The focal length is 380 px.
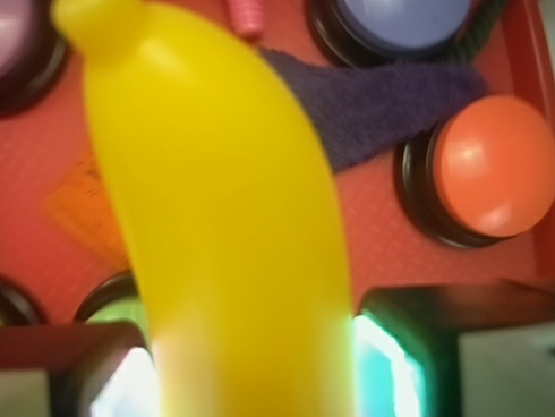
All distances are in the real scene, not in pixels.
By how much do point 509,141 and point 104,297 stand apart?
8.22 inches

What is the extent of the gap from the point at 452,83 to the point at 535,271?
13.0 centimetres

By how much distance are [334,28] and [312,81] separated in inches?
1.17

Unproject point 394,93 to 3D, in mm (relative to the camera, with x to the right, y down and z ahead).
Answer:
(58, -57, 187)

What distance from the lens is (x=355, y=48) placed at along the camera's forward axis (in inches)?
7.50

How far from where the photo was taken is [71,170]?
0.18 metres

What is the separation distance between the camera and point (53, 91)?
0.19 meters

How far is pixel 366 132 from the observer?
0.19 metres

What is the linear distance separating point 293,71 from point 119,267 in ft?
0.44

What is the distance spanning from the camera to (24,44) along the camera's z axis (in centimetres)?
16.2

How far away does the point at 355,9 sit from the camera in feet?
0.58

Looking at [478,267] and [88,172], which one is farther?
[478,267]

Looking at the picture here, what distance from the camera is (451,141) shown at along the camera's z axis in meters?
0.18

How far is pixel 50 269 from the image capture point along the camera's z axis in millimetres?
189

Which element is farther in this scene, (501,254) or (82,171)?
(501,254)

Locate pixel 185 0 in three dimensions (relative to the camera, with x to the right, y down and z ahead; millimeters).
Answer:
(-50, -114, 199)

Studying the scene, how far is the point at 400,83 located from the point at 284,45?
0.07 metres

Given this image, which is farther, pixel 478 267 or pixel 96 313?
pixel 478 267

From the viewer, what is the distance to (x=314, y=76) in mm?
190

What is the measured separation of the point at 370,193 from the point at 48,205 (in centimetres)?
17.3

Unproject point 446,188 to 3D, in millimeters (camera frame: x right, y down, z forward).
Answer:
(82, -10, 184)
